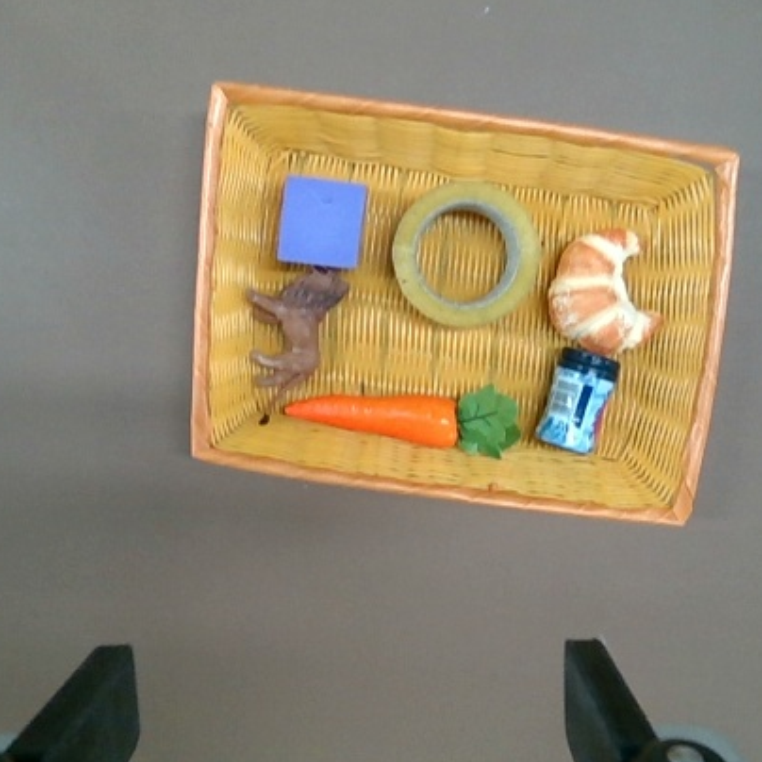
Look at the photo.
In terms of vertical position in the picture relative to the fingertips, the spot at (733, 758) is further down.
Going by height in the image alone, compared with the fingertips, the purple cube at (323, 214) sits higher.
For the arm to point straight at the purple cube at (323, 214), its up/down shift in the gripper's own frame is 14.2 cm up.
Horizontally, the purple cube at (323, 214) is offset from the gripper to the left.
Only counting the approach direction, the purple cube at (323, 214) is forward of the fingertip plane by 38.5 cm.
